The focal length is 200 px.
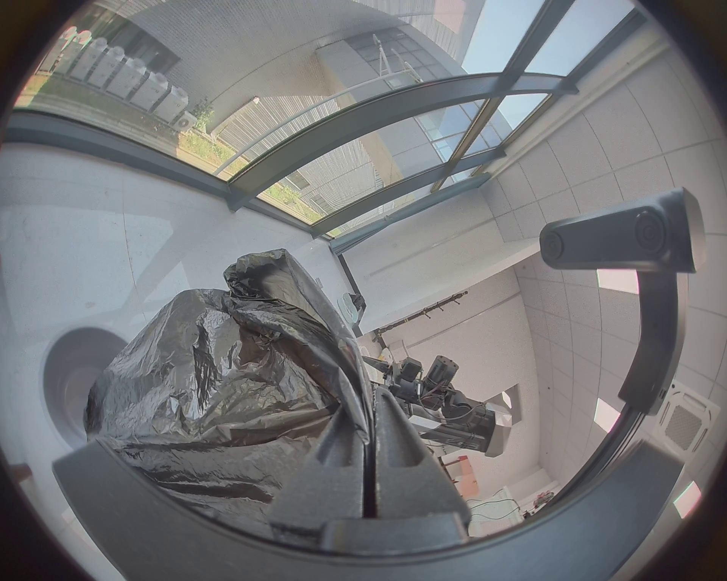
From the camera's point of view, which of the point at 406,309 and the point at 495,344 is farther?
the point at 495,344

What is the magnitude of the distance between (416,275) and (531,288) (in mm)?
2045

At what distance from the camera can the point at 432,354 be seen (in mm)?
3372

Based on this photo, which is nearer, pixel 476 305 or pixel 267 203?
pixel 267 203

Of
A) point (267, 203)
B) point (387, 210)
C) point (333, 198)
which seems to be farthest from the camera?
point (387, 210)

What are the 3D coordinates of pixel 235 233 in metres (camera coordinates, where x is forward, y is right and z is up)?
(0.987, -0.730, 0.331)

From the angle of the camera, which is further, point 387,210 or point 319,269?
point 387,210

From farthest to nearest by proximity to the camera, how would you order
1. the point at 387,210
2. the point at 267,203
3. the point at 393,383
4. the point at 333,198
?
the point at 387,210
the point at 333,198
the point at 267,203
the point at 393,383

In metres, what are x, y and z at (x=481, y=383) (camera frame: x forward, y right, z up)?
(3.297, 2.319, -1.814)

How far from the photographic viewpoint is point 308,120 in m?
0.833

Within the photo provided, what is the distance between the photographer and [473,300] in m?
3.194

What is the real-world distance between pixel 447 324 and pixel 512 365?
1693 millimetres

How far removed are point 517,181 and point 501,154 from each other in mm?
434

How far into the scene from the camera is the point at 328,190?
1818 millimetres

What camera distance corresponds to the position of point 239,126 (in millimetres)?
656

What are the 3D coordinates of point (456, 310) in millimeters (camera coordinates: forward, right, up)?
(3253, 1647, -345)

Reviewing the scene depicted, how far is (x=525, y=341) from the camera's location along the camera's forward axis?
3080 mm

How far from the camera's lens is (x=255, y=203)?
122.9cm

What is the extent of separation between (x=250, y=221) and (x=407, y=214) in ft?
8.206

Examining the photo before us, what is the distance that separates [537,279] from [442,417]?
3390 mm

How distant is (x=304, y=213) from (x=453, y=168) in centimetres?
194.4

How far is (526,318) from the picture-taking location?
120.17 inches

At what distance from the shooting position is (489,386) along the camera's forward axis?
3272mm
